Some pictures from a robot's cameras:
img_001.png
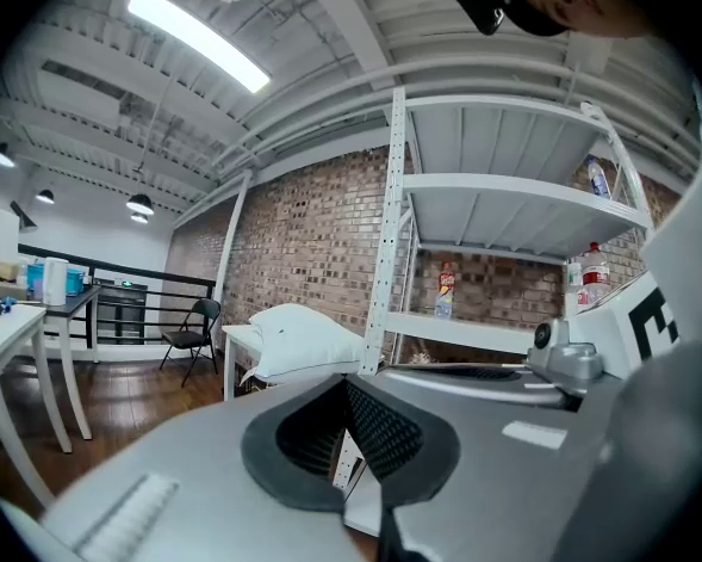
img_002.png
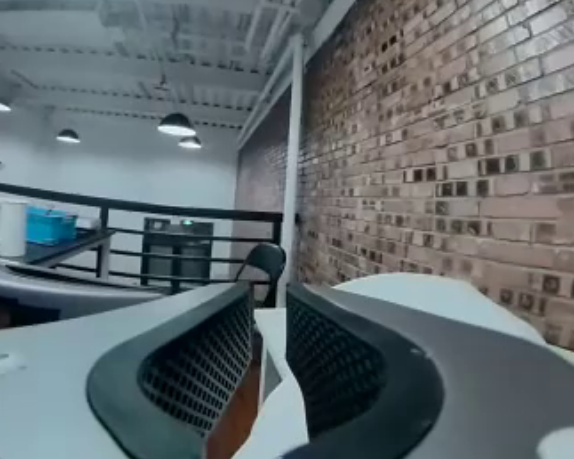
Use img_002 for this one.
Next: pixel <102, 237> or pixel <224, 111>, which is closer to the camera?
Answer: Pixel <102, 237>.
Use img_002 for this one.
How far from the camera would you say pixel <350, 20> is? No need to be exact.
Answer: 54 inches.
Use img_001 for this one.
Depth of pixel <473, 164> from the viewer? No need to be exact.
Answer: 31 inches.
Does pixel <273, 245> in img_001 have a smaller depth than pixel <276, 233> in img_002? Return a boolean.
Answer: True
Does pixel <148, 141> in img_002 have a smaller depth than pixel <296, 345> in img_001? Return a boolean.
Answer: False
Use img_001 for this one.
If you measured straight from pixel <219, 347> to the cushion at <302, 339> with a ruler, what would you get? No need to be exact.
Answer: 90 inches.
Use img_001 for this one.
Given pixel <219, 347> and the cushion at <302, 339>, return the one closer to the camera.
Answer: The cushion at <302, 339>.
